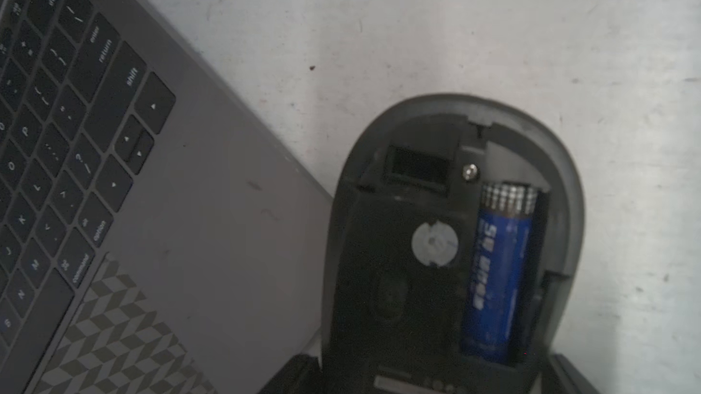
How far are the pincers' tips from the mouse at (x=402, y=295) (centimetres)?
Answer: 2.5 cm
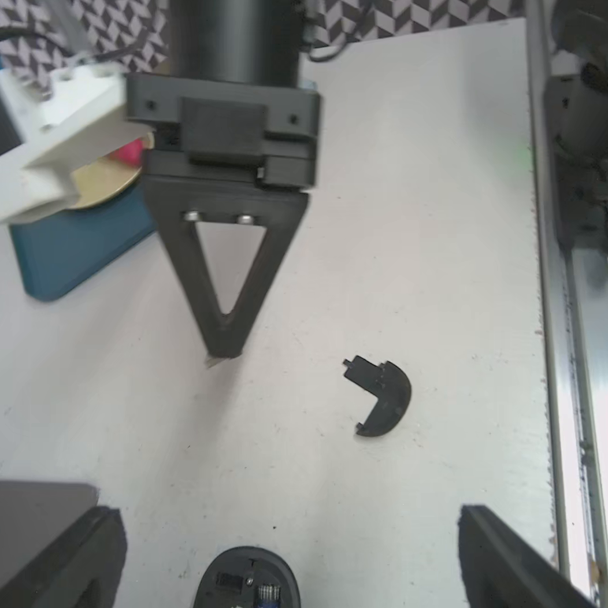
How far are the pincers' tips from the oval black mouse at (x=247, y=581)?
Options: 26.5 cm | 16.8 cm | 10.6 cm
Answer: 16.8 cm
